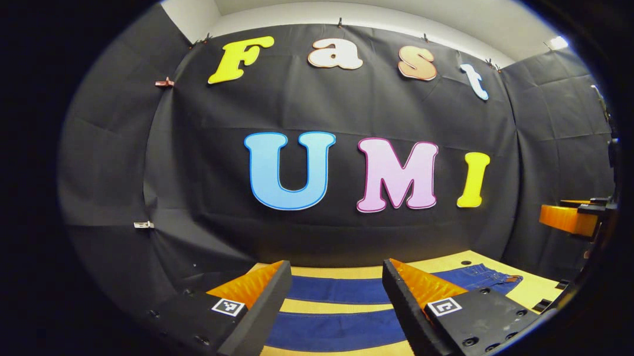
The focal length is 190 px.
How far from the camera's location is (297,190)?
0.699 m

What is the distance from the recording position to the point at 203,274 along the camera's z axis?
2.264ft

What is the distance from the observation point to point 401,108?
684mm

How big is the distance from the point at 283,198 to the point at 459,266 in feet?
2.941

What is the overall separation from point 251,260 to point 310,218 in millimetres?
424

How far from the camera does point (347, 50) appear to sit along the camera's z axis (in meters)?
0.674

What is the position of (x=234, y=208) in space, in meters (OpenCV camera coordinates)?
(-0.345, 0.145, 0.726)

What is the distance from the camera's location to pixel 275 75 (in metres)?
0.677

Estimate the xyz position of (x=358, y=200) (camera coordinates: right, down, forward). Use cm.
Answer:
(15.9, 9.8, 70.9)

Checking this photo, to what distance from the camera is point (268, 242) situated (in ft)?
2.490

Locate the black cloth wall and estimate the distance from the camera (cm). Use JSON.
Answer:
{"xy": [339, 239], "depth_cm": 74.5}

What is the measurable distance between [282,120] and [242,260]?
30.05 inches

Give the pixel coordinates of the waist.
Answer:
[486, 277]

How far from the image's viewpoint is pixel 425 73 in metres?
0.665

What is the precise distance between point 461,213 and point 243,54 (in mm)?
1406

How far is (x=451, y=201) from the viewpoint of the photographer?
724mm
